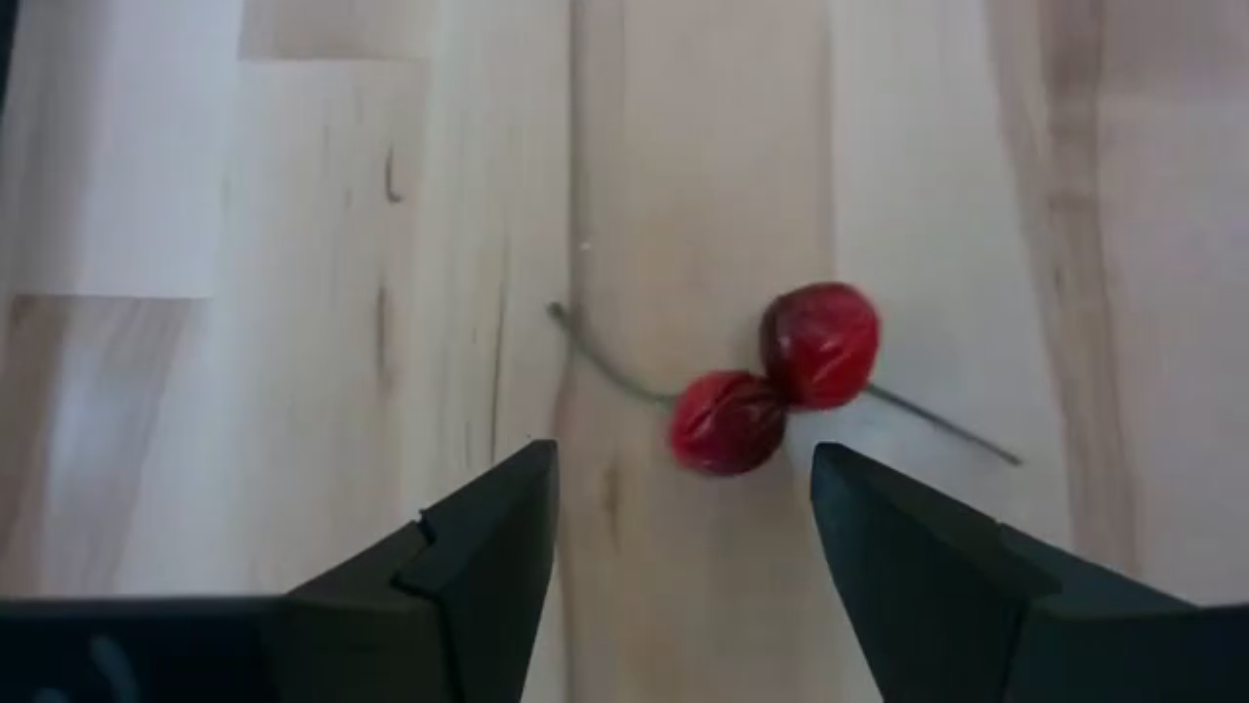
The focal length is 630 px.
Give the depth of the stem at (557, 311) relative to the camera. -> Approximately 13.1 cm.
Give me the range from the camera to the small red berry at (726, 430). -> It's roughly 11.3 cm from the lens.
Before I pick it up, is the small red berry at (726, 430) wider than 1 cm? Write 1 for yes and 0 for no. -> 1
